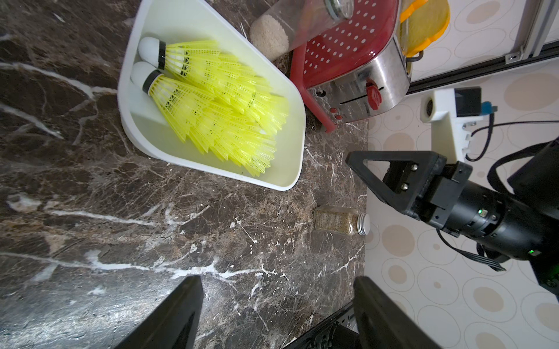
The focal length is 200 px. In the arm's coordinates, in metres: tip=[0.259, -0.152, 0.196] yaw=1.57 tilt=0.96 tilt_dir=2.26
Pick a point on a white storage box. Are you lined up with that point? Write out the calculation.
White storage box: pixel (175, 21)
Going straight down, the gripper lands at: (152, 231)
Error right in the picture ≈ -0.001 m
Error up in the picture ≈ 0.210 m
Picture right, in the arm's axes = (cos(yaw), sin(yaw)) = (cos(1.57), sin(1.57)) = (0.001, 1.000)
Picture up, in the arm's axes = (-sin(yaw), cos(yaw)) = (-1.000, 0.001)
Move = error right * picture right + error up * picture up = -0.001 * (0.001, 1.000) + 0.210 * (-1.000, 0.001) = (-0.210, -0.001) m
New position = tip + move = (0.259, -0.152) + (-0.210, -0.001) = (0.049, -0.153) m
Distance to move = sqrt((-0.210)^2 + (-0.001)^2) = 0.210 m
Lined up (within 0.02 m)? 0.210 >= 0.02, so no
